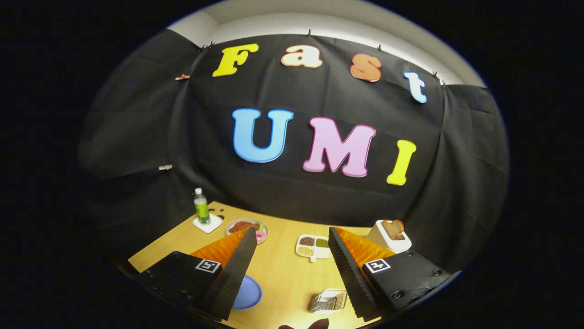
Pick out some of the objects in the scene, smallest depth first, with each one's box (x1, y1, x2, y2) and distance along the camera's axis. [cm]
- white divided tray: [295, 234, 332, 262]; 53.8 cm
- green plastic bottle: [194, 188, 210, 224]; 57.7 cm
- plate of food: [225, 218, 269, 244]; 64.6 cm
- white square coaster: [193, 214, 223, 233]; 65.9 cm
- yellow letter: [386, 140, 417, 186]; 68.6 cm
- pink letter: [302, 117, 376, 177]; 71.2 cm
- blue letter: [232, 108, 293, 163]; 71.6 cm

